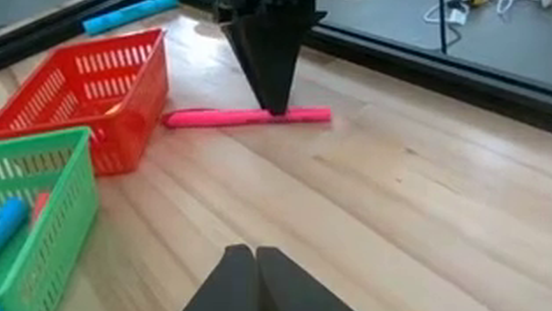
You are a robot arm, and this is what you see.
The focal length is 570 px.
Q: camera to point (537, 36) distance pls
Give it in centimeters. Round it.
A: 229 centimeters
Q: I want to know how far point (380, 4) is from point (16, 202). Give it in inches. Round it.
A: 107 inches
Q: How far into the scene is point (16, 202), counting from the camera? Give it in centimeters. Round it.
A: 37 centimeters
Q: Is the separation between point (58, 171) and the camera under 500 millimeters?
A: yes
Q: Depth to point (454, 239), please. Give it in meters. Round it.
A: 0.31 meters
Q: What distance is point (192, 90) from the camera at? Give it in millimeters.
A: 513 millimeters
